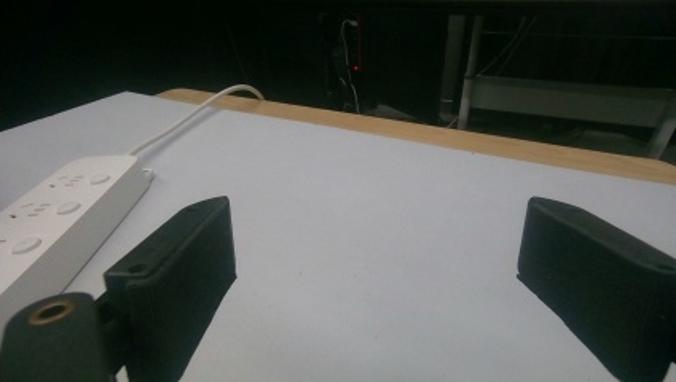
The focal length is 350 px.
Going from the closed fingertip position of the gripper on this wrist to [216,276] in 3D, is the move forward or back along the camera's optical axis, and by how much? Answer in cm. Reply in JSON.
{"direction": "back", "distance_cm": 2.8}

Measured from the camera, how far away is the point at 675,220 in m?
0.269

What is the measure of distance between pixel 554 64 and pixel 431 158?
173.4 cm

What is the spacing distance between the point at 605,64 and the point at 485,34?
0.551 m

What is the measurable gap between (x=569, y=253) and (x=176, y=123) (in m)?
0.476

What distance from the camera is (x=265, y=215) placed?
295mm

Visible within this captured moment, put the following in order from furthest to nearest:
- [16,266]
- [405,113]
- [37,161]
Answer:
[405,113], [37,161], [16,266]

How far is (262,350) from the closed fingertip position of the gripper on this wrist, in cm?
12.3

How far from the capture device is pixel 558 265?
85 millimetres

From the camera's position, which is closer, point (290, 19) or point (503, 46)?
point (290, 19)

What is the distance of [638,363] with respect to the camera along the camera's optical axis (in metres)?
0.066

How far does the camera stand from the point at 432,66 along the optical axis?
5.955ft

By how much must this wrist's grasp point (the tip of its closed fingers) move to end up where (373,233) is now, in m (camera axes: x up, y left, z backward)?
(-0.027, -0.019, -0.157)

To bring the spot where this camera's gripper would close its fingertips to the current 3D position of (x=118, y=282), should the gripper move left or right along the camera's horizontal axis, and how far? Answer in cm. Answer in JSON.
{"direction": "left", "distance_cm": 4.6}

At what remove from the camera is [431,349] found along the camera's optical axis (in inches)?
7.35

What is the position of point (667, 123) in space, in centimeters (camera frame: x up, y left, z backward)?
(26.4, -129.1, -135.0)

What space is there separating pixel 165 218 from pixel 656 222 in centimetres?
39.7

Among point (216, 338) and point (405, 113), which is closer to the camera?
point (216, 338)

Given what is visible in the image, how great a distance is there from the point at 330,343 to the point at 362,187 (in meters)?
0.165

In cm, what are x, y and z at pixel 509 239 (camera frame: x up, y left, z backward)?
(-3.7, -12.8, -25.8)

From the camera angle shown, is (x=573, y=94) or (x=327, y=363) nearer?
(x=327, y=363)

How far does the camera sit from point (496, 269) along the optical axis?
0.233 meters

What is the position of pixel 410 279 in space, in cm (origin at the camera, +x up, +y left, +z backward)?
(-5.9, -4.8, -22.9)

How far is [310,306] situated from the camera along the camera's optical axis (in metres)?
0.214

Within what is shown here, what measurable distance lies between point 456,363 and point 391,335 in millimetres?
36

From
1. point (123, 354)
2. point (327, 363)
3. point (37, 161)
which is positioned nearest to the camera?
point (123, 354)

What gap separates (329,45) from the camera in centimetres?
176.9
